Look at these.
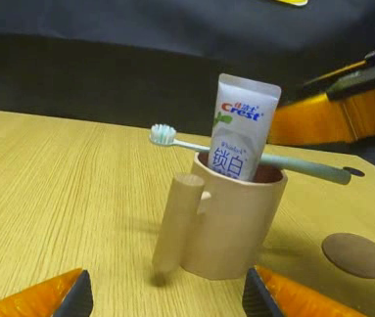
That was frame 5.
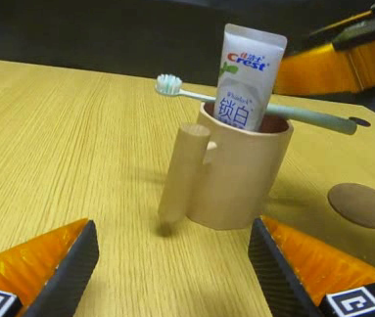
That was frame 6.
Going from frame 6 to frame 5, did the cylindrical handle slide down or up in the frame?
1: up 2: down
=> 2
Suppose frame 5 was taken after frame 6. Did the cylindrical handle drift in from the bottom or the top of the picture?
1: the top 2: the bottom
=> 1
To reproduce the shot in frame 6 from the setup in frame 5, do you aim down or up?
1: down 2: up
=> 1
